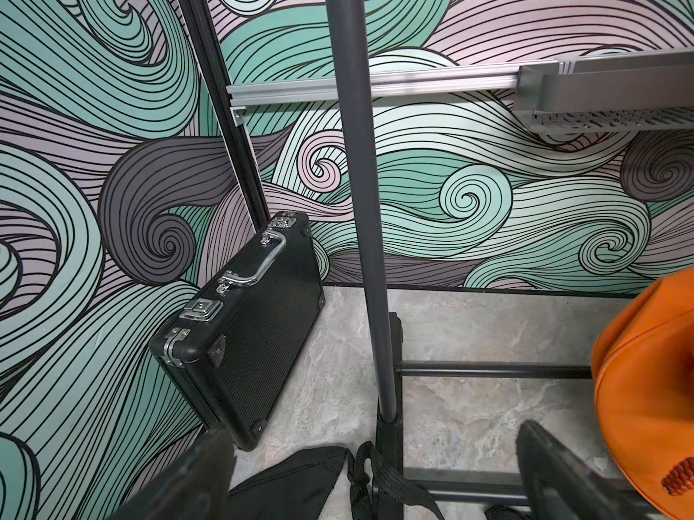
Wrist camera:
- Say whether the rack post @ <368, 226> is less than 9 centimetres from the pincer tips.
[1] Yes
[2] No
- [2] No
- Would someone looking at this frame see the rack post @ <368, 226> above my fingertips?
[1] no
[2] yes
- [2] yes
